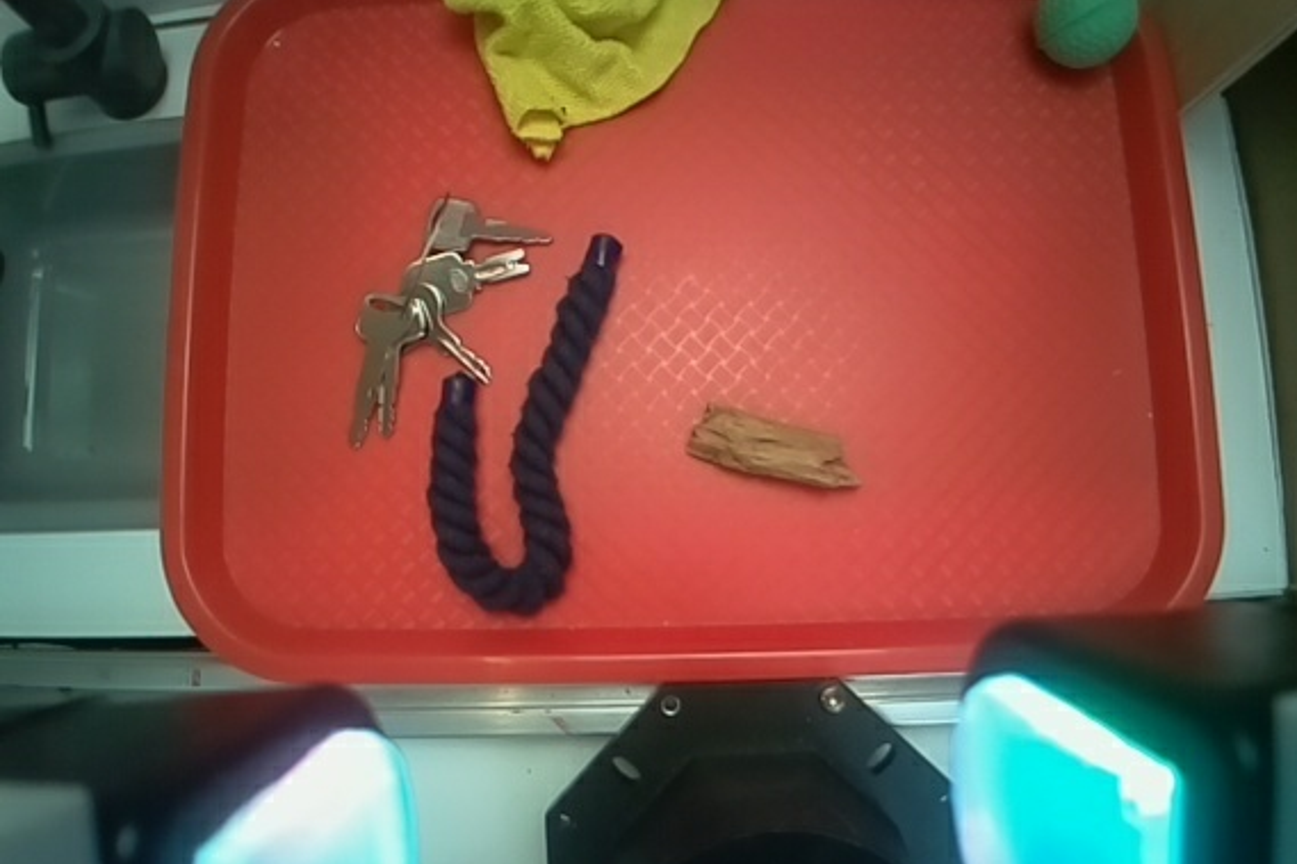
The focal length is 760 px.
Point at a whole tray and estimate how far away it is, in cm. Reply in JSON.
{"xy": [912, 251], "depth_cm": 29.2}
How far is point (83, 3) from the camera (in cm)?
26.4
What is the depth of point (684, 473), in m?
0.283
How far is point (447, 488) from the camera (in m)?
0.268
